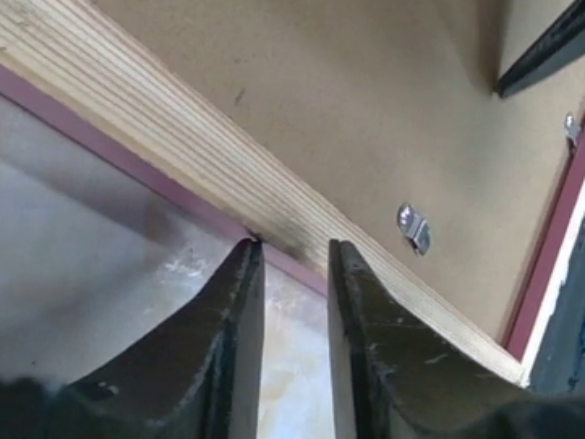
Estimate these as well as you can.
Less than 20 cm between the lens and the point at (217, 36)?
Yes
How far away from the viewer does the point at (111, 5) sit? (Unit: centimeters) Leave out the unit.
11.4
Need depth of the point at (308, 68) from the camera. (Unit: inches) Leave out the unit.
6.2
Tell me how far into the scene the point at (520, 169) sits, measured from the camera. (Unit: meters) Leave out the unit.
0.261
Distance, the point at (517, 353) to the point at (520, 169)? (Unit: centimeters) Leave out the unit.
7.4
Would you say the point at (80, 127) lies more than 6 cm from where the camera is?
Yes
